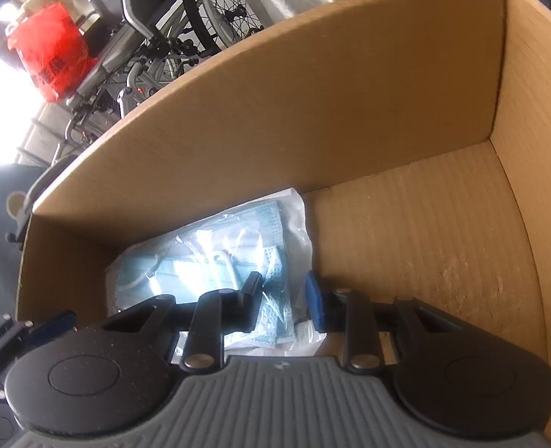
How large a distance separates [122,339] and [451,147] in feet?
0.622

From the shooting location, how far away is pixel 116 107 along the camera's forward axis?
3.574 ft

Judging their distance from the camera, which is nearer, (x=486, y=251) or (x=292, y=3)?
(x=486, y=251)

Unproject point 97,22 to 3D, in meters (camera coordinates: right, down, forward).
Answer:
(-0.852, -0.942, 0.874)

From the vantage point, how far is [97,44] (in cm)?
80.5

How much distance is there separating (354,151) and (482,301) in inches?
4.42

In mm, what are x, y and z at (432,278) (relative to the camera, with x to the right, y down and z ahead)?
(86, 30, 136)

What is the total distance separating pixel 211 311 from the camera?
9.1 centimetres

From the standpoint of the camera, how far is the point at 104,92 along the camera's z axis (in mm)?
1027

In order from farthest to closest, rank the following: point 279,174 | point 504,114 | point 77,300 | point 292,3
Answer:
point 292,3, point 77,300, point 279,174, point 504,114

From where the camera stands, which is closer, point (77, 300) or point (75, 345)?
point (75, 345)

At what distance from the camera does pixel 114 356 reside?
59mm

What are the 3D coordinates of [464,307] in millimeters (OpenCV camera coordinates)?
(101, 45, 122)

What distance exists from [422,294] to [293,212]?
3.67 inches

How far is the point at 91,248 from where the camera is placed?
0.897 feet

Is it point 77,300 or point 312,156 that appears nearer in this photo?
point 312,156

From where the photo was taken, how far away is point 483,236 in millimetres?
127

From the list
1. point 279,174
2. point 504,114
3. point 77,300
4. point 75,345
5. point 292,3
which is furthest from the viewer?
point 292,3

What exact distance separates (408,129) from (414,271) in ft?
0.255

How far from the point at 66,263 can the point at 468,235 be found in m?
0.360

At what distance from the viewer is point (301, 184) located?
18.3 cm

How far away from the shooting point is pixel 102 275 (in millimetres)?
281

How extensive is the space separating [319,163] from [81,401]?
0.520ft
